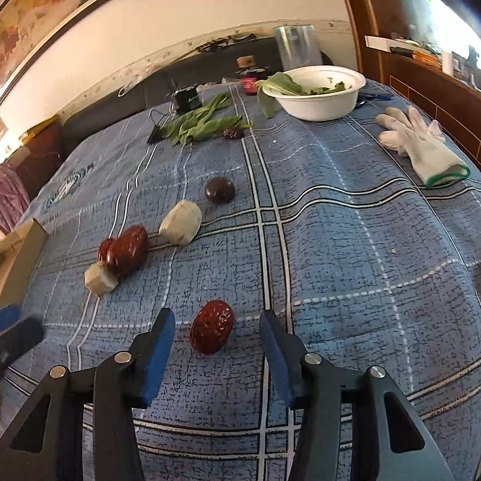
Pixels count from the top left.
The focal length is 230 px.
In this photo, of the dark round fruit at x=219, y=191 and the red fruit at x=211, y=328, the one closer to the camera is the red fruit.
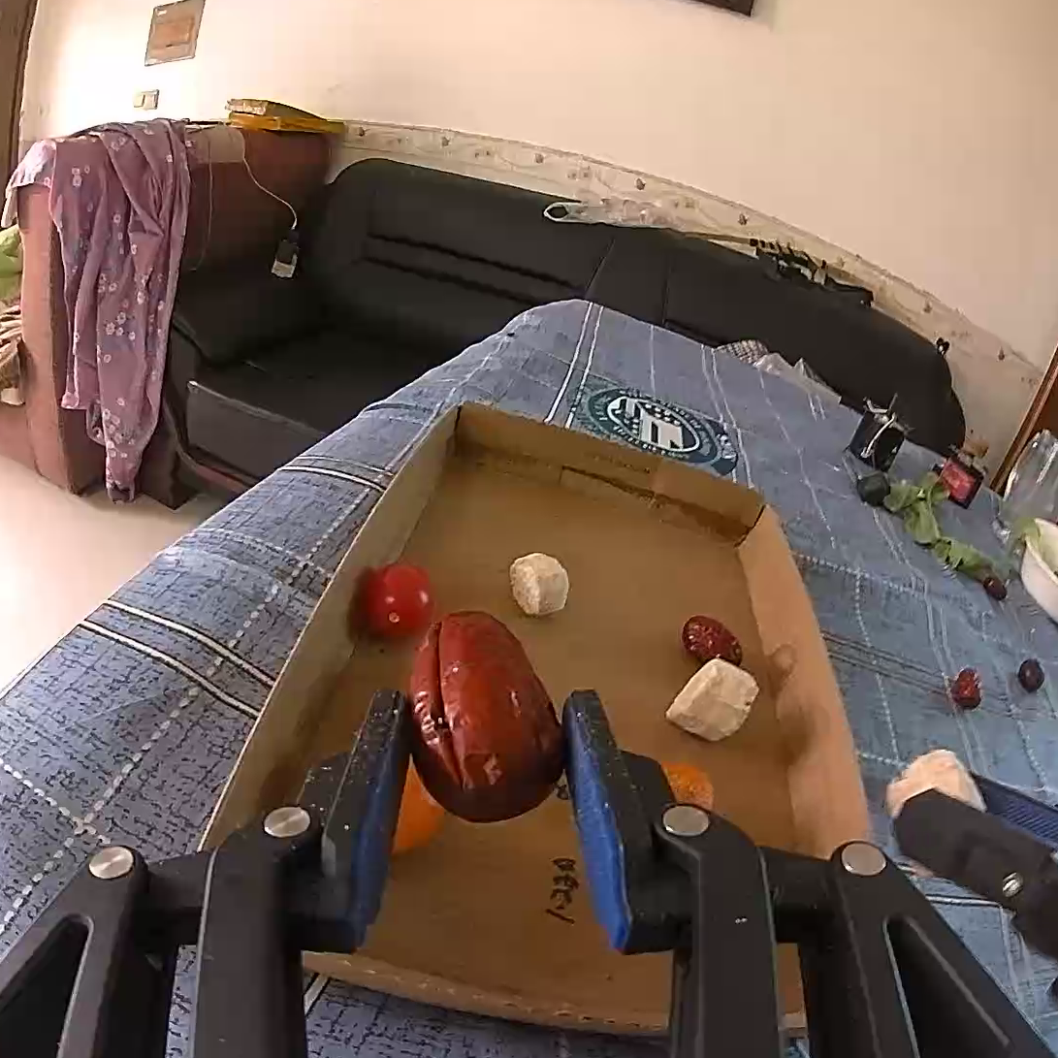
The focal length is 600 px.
In this photo, of the shallow cardboard box and the red tomato, the one closer to the camera is the shallow cardboard box.
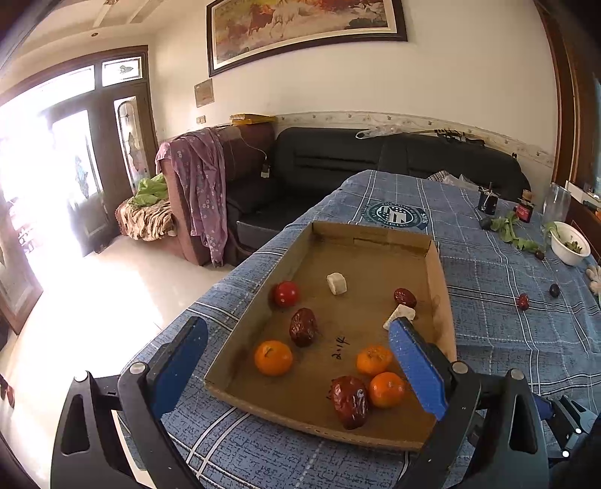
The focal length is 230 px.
In this photo, of the red tomato and the shallow cardboard tray, the one closer to the camera is the red tomato.
